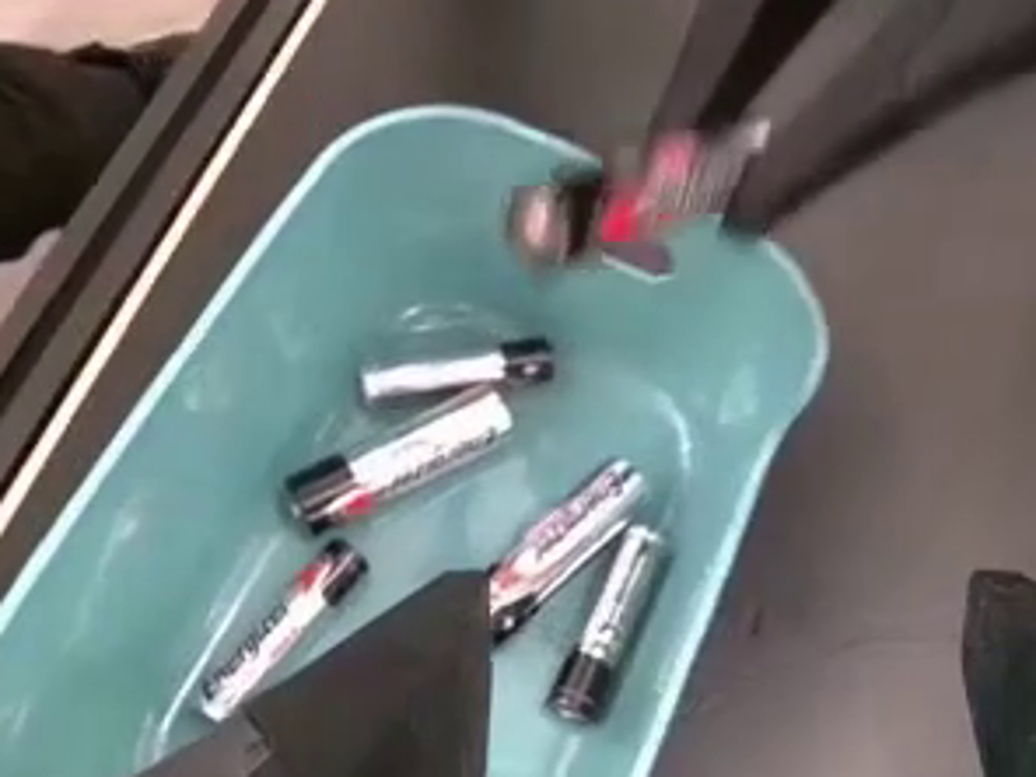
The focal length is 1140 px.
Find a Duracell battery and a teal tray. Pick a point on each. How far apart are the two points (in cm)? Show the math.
Duracell battery: pixel (341, 488), depth ≈ 24.0 cm
Teal tray: pixel (379, 271), depth ≈ 25.3 cm
Difference in the image plane ≈ 4.8 cm
Depth difference = 25.3 − 24.0 = 1.3 cm
Total distance = √(difference in the image plane² + depth difference²) = √(4.8² + 1.3²) = 5.0 cm
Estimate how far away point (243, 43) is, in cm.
30.5
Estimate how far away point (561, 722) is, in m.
0.23
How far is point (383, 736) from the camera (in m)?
0.07
